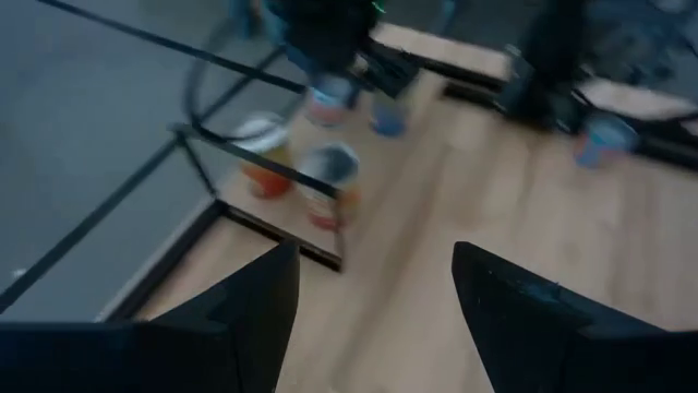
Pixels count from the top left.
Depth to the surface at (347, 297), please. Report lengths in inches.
Looks like 17.9 in.
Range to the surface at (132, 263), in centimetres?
About 141.6 cm.
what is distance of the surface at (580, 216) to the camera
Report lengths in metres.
I'd say 0.522 m.
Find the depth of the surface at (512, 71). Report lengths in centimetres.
I'd say 68.6 cm.
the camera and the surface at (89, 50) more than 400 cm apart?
Nope
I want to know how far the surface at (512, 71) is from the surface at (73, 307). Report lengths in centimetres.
It comes to 163.2 cm.
